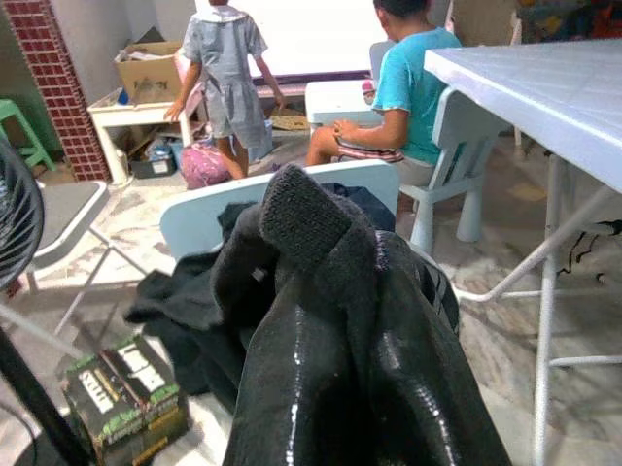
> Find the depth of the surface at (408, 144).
1210 millimeters.
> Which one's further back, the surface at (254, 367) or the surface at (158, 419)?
The farther one is the surface at (158, 419).
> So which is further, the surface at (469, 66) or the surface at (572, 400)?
That's the surface at (572, 400).
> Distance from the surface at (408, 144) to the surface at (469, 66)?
The distance is about 447 millimeters.
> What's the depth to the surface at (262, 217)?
It's roughly 66 millimeters from the lens.
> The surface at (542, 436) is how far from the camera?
It's about 811 millimeters away.
